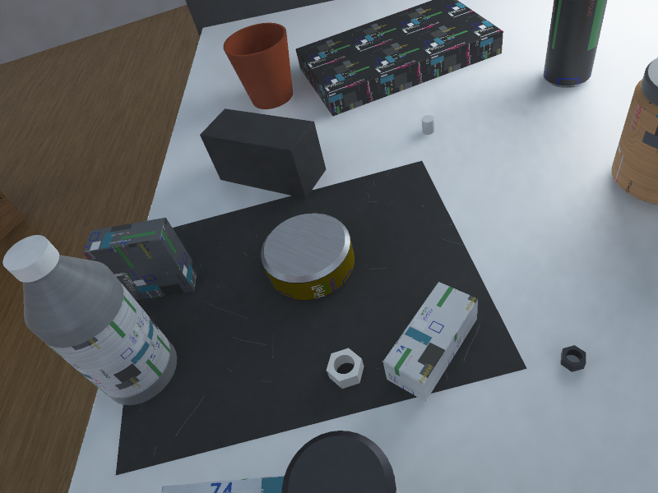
**Question:** The can at pixel (308, 256) and the cup at pixel (262, 66): which one is nearer to the camera?
**Answer:** can

**Question:** Can you tell how far the nut at pixel (343, 359) is from the camera? Give it in mm. Leave out the unit.
**Answer:** 411

**Question:** How far back is pixel (52, 43) relative to pixel (507, 318), as seen by the camera? Give it in mm. Leave out the unit.
**Answer:** 2897

**Question:** Length of the straight line joining the cup at pixel (262, 66) and the can at pixel (308, 256)? Give it in mm. Leave out the unit.
**Answer:** 306

**Question:** Let me check the distance from the box at pixel (265, 151) to pixel (638, 85). Give it in mm. Leave out the unit.
**Answer:** 348

**Question:** What's the distance from my viewpoint to pixel (334, 237)? Give it in mm. Leave out the unit.
**Answer:** 463

**Question:** camera to the box at pixel (265, 151) distance pls
Give it in mm. Leave out the unit.
**Answer:** 527

